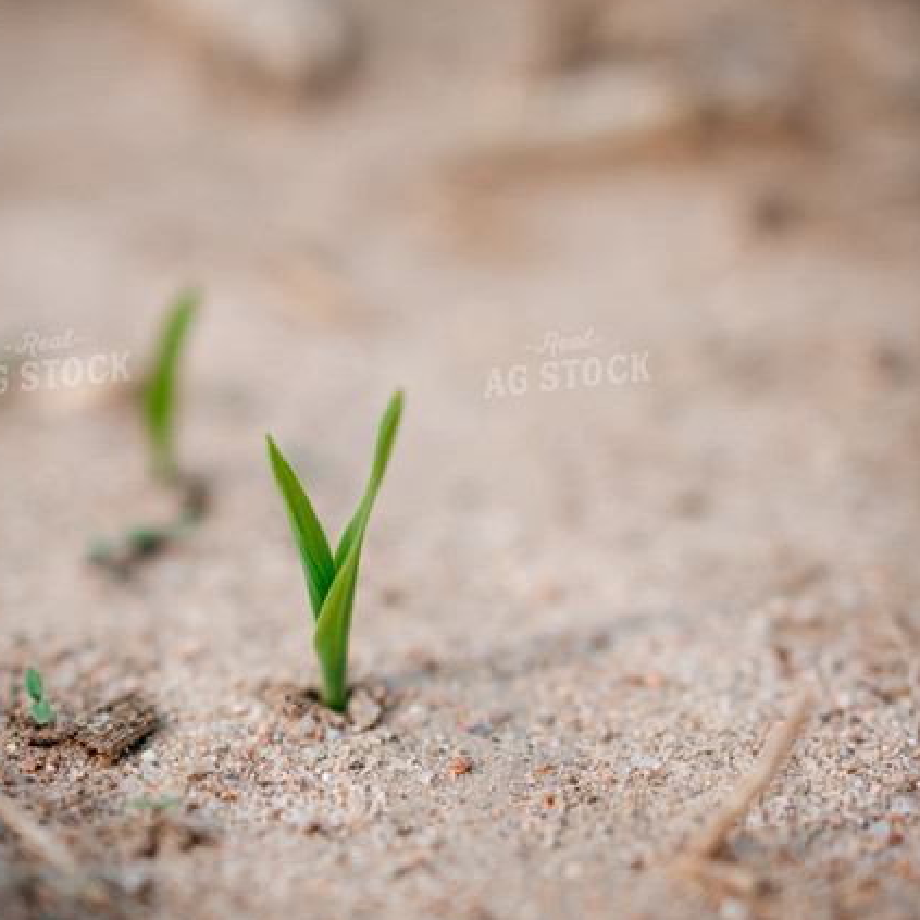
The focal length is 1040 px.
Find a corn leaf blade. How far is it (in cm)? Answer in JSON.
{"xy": [166, 383], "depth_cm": 21.4}
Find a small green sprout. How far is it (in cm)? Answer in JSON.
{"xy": [333, 566], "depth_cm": 15.8}
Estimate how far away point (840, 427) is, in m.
0.245
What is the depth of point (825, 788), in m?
0.156
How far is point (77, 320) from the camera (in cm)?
30.7
